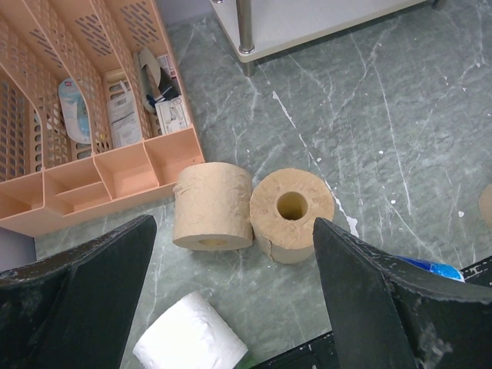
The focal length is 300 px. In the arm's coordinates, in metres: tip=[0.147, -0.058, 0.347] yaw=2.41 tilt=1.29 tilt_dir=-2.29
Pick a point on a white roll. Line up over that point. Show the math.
White roll: at (188, 337)
Spot straight below the gripper: (257, 288)
Offset right in the image: about -0.079 m
Offset up in the image: about -0.064 m
Image right, in the arm's axes = (cos(yaw), sin(yaw)) = (cos(2.41), sin(2.41)) = (-0.744, 0.668)
Image up, in the arm's axes = (-sin(yaw), cos(yaw)) = (-0.668, -0.744)
Move = offset right * image right + offset up * image up = -0.079 * (-0.744, 0.668) + (-0.064) * (-0.668, -0.744) = (0.102, -0.005) m
New position = tip + move = (0.147, -0.058) + (0.102, -0.005) = (0.249, -0.063) m
Distance to move = sqrt(0.102^2 + (-0.005)^2) = 0.102 m
Already lined up (within 0.02 m)? 0.102 >= 0.02, so no
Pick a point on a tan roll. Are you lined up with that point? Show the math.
Tan roll: at (212, 191)
Spot straight below the gripper: (257, 288)
Offset right in the image: about -0.060 m
Offset up in the image: about 0.117 m
Image right, in the arm's axes = (cos(yaw), sin(yaw)) = (cos(2.41), sin(2.41)) = (-0.744, 0.668)
Image up, in the arm's axes = (-sin(yaw), cos(yaw)) = (-0.668, -0.744)
Move = offset right * image right + offset up * image up = -0.060 * (-0.744, 0.668) + 0.117 * (-0.668, -0.744) = (-0.034, -0.127) m
New position = tip + move = (0.147, -0.058) + (-0.034, -0.127) = (0.113, -0.185) m
Distance to move = sqrt((-0.034)^2 + (-0.127)^2) = 0.131 m
Lined up (within 0.02 m)? 0.131 >= 0.02, so no
